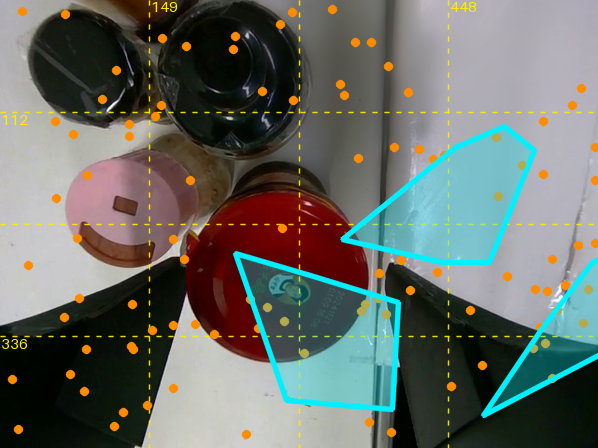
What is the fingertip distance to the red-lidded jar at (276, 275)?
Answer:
0.020 m
